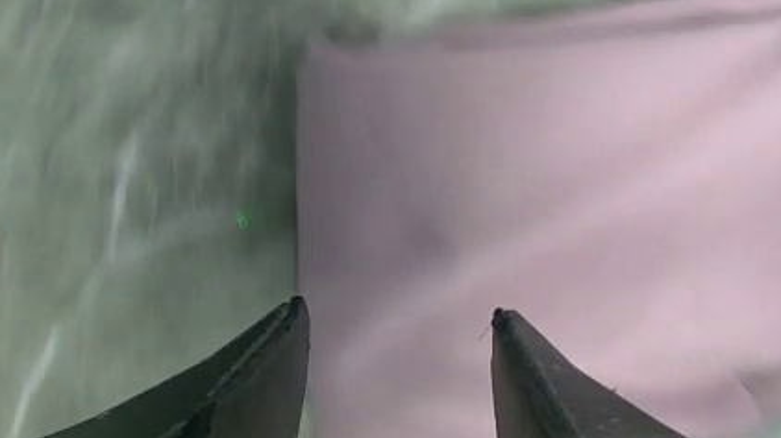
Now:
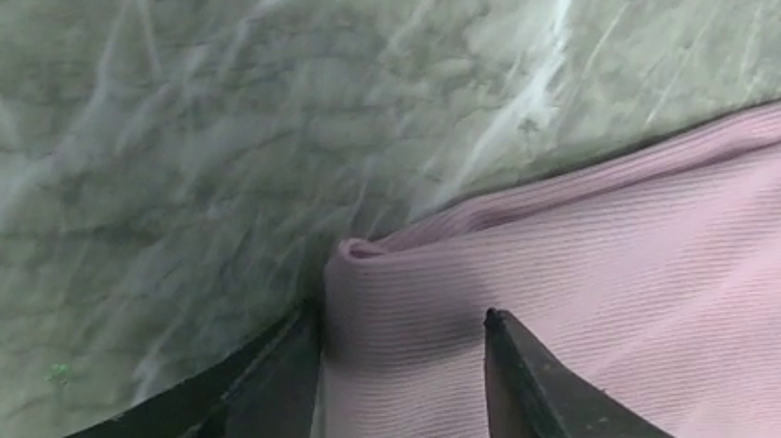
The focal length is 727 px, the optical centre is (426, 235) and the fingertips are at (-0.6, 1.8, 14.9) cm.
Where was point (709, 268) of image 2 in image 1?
[685, 139]
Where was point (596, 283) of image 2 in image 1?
[568, 138]
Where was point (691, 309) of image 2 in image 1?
[666, 180]
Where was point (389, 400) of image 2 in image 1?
[360, 220]
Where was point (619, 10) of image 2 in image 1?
out of view
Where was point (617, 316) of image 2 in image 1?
[590, 174]
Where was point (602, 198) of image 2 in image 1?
[574, 48]
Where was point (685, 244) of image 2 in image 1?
[660, 110]
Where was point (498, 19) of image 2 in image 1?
out of view
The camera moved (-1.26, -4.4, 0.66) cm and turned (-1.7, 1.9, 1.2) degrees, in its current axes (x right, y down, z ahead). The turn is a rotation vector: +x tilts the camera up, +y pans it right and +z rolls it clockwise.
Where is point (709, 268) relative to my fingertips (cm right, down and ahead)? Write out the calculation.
Match in image 1: (685, 139)
Lens distortion: small
With the camera's turn undone = (685, 139) rotated by (1.7, -1.9, -1.2) degrees = (657, 113)
Shift in y = 113 - 268 = -155 px
Pixels from centre = 113 - 235 = -122 px
Depth = (focal length * move down - pixels from centre * move ahead) / shift = (727 * (-4.4) - (-122) * 0.66) / (-155) = (-3198.8 - (-80.52)) / (-155) = -3118.28 / (-155) = 20.1 cm
Right of the camera = (x - centre x) * depth / focal length = (709 - 426) * 20.1 / 727 = 7.8 cm
Down from the camera = (y - centre y) * depth / focal length = (268 - 235) * 20.1 / 727 = 0.9 cm
From the fingertips = (right, down, depth) - fingertips = (7.8, 0.9, 20.1) - (-0.6, 1.8, 14.9) = (8.4, -0.9, 5.2) cm
Between the fingers? no
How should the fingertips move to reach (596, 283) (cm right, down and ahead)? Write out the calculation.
Match in image 1: (568, 138)
Lens distortion: small
With the camera's turn undone = (568, 138) rotated by (1.7, -1.9, -1.2) degrees = (541, 114)
Shift in y = 114 - 283 = -169 px
Pixels from centre = 114 - 235 = -121 px
Depth = (focal length * move down - pixels from centre * move ahead) / shift = (727 * (-4.4) - (-121) * 0.66) / (-169) = (-3198.8 - (-79.86)) / (-169) = -3118.94 / (-169) = 18.5 cm
Right of the camera = (x - centre x) * depth / focal length = (596 - 426) * 18.5 / 727 = 4.3 cm
Down from the camera = (y - centre y) * depth / focal length = (283 - 235) * 18.5 / 727 = 1.2 cm
From the fingertips = (right, down, depth) - fingertips = (4.3, 1.2, 18.5) - (-0.6, 1.8, 14.9) = (4.9, -0.6, 3.6) cm
Between the fingers? no
